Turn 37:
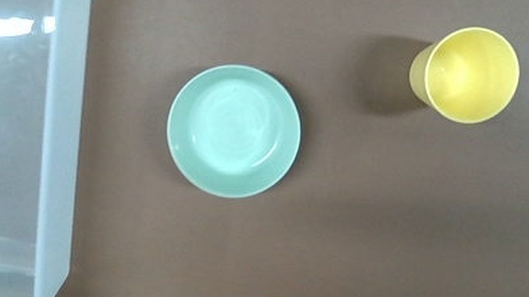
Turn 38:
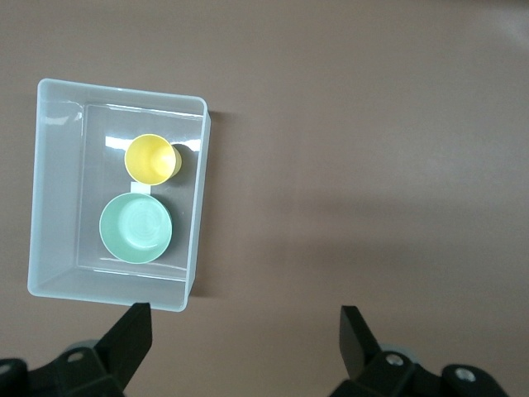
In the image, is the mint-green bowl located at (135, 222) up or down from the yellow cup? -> down
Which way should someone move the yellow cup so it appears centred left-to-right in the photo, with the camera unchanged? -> right
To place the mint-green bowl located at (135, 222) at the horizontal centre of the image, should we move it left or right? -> right
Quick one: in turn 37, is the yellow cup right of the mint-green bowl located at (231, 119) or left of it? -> right
